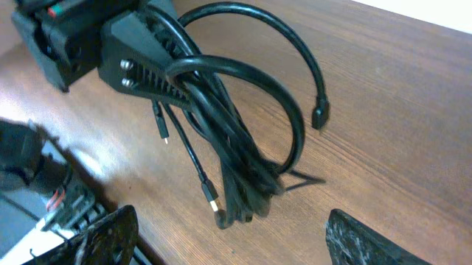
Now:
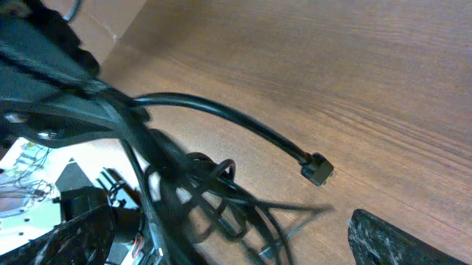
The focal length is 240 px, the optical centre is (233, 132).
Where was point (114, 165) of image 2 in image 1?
[44, 123]
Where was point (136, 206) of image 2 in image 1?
[64, 161]
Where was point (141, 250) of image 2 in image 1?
[61, 203]
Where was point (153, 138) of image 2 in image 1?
moved
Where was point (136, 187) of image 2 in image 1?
[67, 146]
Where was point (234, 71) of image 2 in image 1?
hidden
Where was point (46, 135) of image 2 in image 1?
moved
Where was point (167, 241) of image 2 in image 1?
on the gripper
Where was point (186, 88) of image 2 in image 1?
hidden
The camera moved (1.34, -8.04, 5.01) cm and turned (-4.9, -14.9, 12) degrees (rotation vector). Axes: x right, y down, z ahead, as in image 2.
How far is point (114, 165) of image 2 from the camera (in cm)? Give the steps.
Same point in image 1: (44, 123)
Lens distortion: small
Without the rotation = (44, 123) rotated by (4.9, 14.9, -12) degrees = (129, 133)
Disparity in y = 133 - 165 = -32 px
Pixels from centre = 133 - 132 = 1 px
Depth = (focal length * move down - pixels from centre * move ahead) / disparity = (240 * (-8.04) - 1 * 5.01) / (-32) = (-1929.6 - 5.01) / (-32) = -1934.61 / (-32) = 60.5 cm
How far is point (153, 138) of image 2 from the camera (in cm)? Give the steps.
Same point in image 1: it moved, so can't triangulate
Depth ~ 12.6 cm
